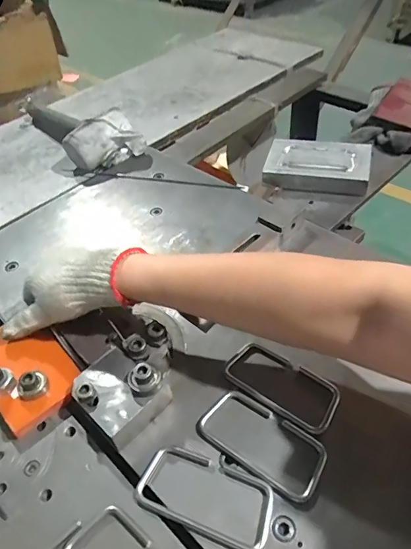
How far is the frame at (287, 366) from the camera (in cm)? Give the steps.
Edges: (231, 357), (334, 415)
Physical size across the view ≈ 10.8 cm
Apparent size = √((334 - 231)² + (415 - 357)²) = 118 px
Focal length ≈ 430 px
Distance from the camera = focal length × physical size / apparent size = 430 × 10.8 / 118 = 39.4 cm
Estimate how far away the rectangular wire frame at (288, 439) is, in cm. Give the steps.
Edges: (211, 406), (318, 483)
Physical size across the view ≈ 11.0 cm
Apparent size = √((318 - 211)² + (483 - 406)²) = 132 px
Distance from the camera = focal length × physical size / apparent size = 430 × 11.0 / 132 = 35.8 cm
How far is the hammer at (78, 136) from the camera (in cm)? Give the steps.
Edges: (35, 127), (144, 137)
Physical size across the view ≈ 19.2 cm
Apparent size = √((144 - 35)² + (137 - 127)²) = 109 px
Distance from the camera = focal length × physical size / apparent size = 430 × 19.2 / 109 = 75.7 cm
